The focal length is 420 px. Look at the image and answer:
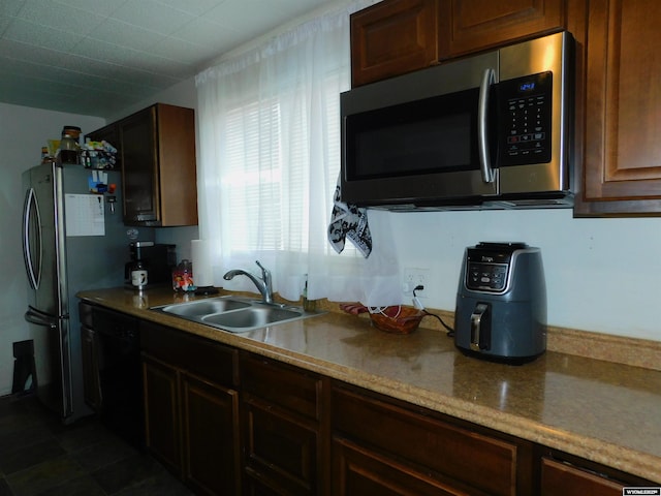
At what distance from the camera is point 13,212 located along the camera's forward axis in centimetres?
342

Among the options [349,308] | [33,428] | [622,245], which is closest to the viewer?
[622,245]

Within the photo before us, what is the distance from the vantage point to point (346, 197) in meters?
1.45

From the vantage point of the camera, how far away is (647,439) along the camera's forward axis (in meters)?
0.81

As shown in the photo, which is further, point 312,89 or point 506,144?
point 312,89

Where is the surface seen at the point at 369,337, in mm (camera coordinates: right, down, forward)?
(149, 343, 1595)

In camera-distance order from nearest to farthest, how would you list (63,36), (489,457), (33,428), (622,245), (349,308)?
(489,457), (622,245), (349,308), (63,36), (33,428)

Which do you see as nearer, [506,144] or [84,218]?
[506,144]

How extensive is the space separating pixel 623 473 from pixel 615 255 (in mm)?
702

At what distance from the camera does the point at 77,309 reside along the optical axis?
282 cm

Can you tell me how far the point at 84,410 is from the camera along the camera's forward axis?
286cm

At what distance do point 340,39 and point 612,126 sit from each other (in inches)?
48.6

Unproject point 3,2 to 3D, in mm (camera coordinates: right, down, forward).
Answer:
(-1496, -1123, 1903)

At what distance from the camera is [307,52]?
1.96 metres

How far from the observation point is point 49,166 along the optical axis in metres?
2.72

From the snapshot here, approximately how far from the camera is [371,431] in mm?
1199

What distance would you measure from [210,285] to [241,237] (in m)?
0.46

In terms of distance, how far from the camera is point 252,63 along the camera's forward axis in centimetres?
229

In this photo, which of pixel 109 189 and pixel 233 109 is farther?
pixel 109 189

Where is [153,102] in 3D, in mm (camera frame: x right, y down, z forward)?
(-1444, -1183, 3391)

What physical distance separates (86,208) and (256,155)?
1.38 metres

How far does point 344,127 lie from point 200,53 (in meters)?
1.56

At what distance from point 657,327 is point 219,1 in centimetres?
212
